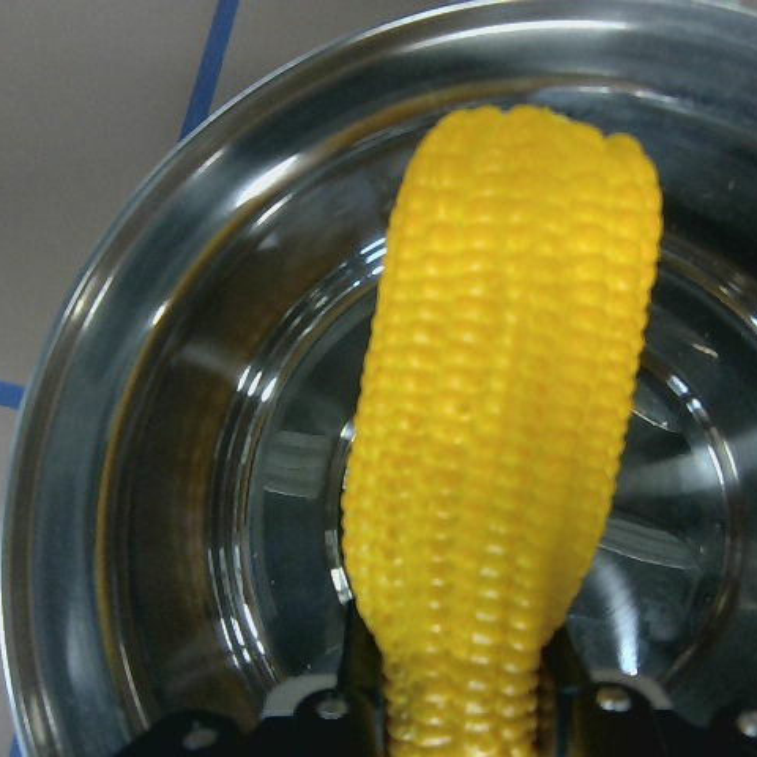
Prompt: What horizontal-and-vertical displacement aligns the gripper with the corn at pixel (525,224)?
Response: That's 1.0 centimetres right and 8.7 centimetres up.

